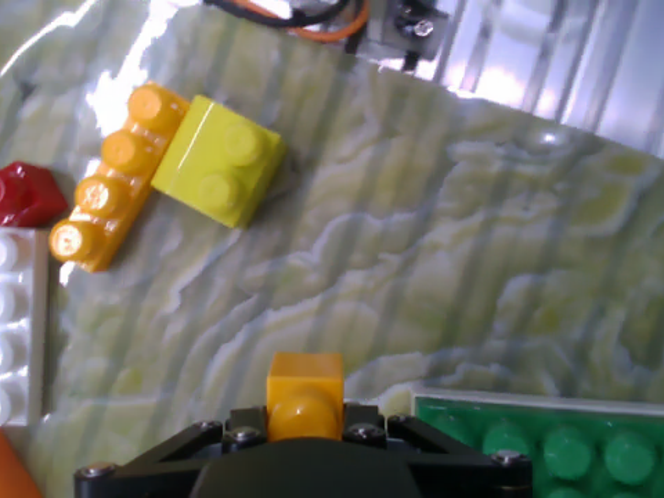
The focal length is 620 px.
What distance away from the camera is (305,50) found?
408 millimetres

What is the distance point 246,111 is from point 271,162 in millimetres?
50

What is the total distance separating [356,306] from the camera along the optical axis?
40.6 centimetres

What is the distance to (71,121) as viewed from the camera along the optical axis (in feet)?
1.360

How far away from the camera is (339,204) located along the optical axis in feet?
1.334

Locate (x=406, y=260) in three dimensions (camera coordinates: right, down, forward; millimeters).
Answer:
(48, 8, 404)

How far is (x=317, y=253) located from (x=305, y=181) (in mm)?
48

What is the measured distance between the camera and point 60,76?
41.5 centimetres

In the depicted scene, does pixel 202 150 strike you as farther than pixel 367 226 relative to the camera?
No

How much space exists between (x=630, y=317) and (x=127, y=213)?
322 millimetres

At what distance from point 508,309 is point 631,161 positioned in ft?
0.392

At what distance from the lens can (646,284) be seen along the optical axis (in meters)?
0.396

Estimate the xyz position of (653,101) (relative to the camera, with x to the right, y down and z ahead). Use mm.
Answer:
(202, -93, 399)

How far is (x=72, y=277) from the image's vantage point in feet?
1.363

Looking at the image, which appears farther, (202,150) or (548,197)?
(548,197)

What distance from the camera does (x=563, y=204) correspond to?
1.309 ft

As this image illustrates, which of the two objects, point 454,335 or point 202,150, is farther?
point 454,335

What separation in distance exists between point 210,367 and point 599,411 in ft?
0.788

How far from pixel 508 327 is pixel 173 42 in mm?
287

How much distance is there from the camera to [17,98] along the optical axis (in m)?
0.416

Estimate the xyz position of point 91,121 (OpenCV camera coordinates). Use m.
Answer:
(-0.161, -0.086, 0.414)
